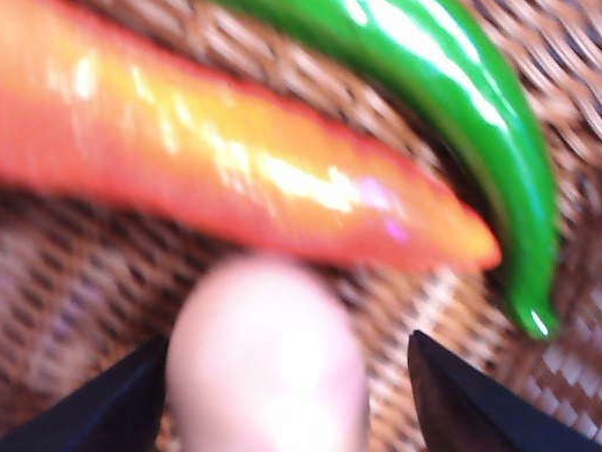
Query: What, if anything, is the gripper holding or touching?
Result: Possibly the pale pink rounded object; contact isn't clear
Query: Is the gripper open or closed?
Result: Open
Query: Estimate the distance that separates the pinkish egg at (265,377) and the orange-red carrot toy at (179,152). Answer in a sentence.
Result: Between the pinkish egg at (265,377) and the orange-red carrot toy at (179,152), the distance is 4.5 cm.
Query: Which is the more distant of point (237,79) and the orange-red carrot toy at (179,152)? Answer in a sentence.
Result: Seen from the camera, of point (237,79) and the orange-red carrot toy at (179,152) the further one is point (237,79).
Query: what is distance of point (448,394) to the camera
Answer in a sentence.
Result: The distance from the camera to point (448,394) is 9.9 cm.
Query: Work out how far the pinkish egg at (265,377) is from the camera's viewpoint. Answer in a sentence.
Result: Along the camera's viewing axis, the pinkish egg at (265,377) is 9.7 cm out.
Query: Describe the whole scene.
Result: A glossy orange-red, carrot-like object and a shiny, curved green pepper-like object lie on a brown woven surface. A smooth, pale pink rounded object is nearer the camera, with a dark gripper finger on either side of it. Parts of the picture are blurry.
